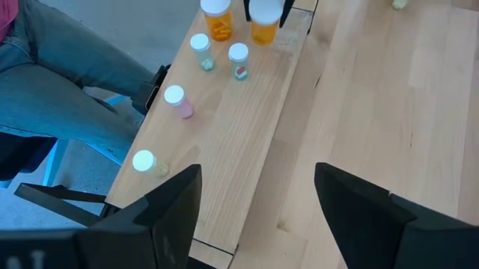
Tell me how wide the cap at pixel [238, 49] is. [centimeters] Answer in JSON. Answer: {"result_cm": 2.6}
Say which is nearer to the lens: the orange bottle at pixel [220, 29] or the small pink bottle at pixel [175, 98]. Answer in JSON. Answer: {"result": "small pink bottle"}
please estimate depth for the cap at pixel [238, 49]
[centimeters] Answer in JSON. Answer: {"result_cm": 33.2}
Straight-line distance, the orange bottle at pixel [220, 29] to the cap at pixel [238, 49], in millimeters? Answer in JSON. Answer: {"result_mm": 82}
